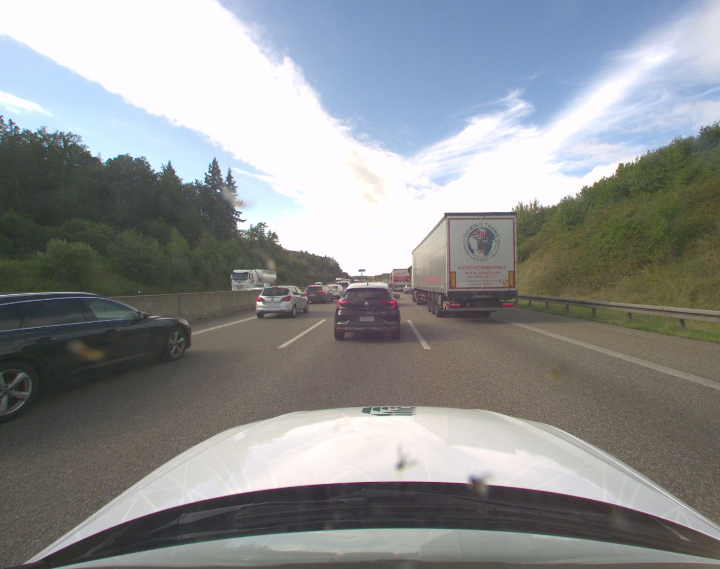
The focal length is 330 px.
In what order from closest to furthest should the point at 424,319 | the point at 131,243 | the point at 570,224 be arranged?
the point at 424,319
the point at 570,224
the point at 131,243

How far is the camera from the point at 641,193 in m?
29.5

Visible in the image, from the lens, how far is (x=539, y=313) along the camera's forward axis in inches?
585

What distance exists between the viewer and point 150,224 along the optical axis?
76.5 metres

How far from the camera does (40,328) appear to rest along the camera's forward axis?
181 inches

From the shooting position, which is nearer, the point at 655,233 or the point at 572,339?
the point at 572,339

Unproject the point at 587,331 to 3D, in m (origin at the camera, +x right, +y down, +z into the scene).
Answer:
(6.77, 1.39, 9.27)

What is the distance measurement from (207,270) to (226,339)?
5321 cm

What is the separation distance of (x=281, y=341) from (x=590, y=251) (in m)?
22.0

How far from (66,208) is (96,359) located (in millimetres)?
74729

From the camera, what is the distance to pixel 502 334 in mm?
9148

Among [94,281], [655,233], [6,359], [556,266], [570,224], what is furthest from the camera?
[94,281]

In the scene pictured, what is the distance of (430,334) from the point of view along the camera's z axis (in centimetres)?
957

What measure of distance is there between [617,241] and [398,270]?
125ft

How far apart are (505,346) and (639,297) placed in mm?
12277

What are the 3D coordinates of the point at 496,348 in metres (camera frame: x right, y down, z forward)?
(3.17, 1.45, 7.36)

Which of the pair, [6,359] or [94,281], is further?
[94,281]

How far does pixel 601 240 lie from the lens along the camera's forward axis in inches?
824

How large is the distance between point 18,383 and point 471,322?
1134 cm

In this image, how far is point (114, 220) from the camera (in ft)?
243

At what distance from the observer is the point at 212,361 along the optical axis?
22.6 feet

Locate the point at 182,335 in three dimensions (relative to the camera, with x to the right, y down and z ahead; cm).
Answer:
(-365, 105, 718)

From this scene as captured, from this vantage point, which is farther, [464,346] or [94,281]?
[94,281]
